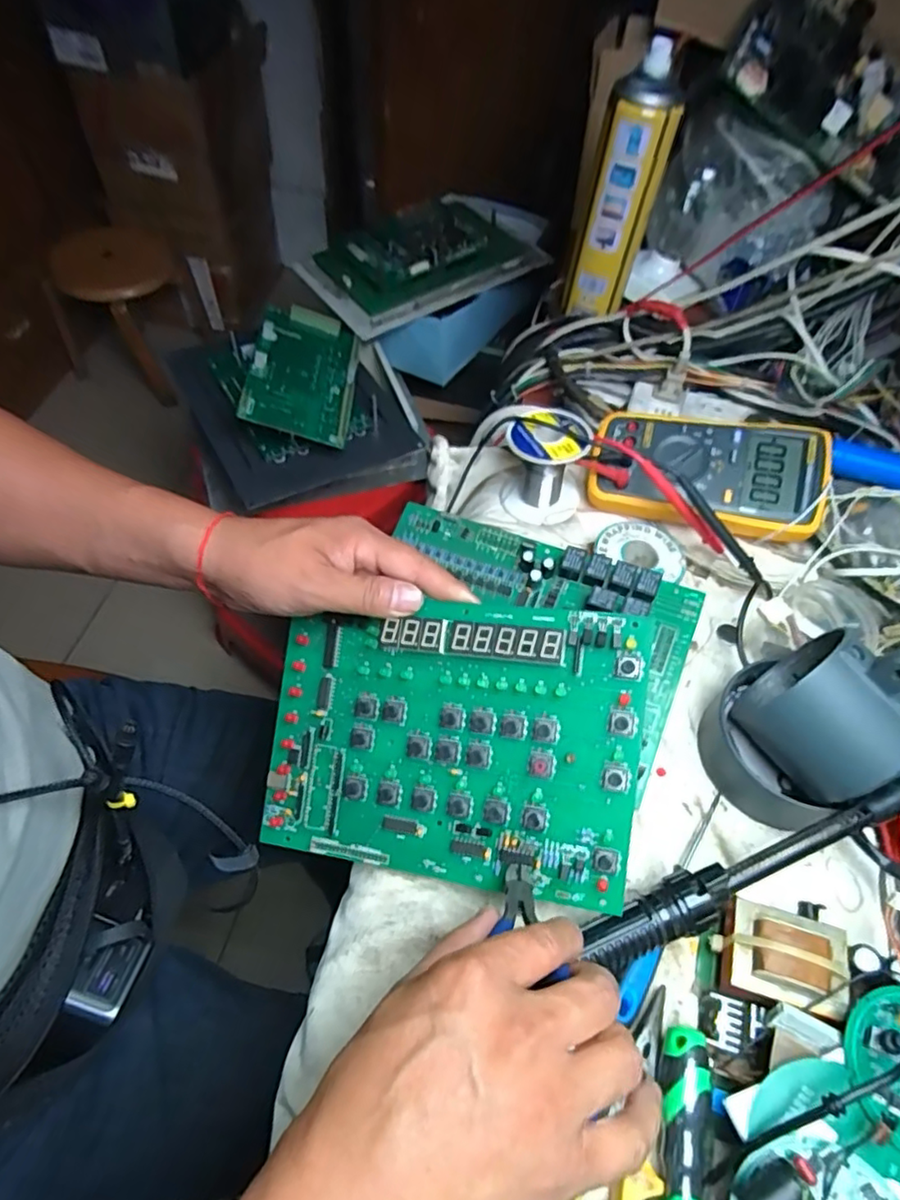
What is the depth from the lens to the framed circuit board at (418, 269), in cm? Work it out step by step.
Edge pixels: (289, 267), (547, 257)
True size parallel to the image plane: about 35.9 cm
Size in the image = sqrt((547 - 289)^2 + (267 - 257)^2) = 258 px
Focal length: about 620 px
Depth = focal length * true size / size in the image = 620 * 35.9 / 258 = 86.3 cm
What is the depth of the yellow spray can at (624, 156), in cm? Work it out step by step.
Edge pixels: (663, 34), (594, 315)
True size parallel to the image plane: about 27.6 cm
Size in the image = sqrt((663 - 594)^2 + (315 - 34)^2) = 289 px
Depth = focal length * true size / size in the image = 620 * 27.6 / 289 = 59.2 cm
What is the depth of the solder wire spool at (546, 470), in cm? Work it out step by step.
Edge pixels: (544, 409), (544, 522)
True size parallel to the image plane: about 9.2 cm
Size in the image = 522 - 409 = 113 px
Depth = focal length * true size / size in the image = 620 * 9.2 / 113 = 50.5 cm
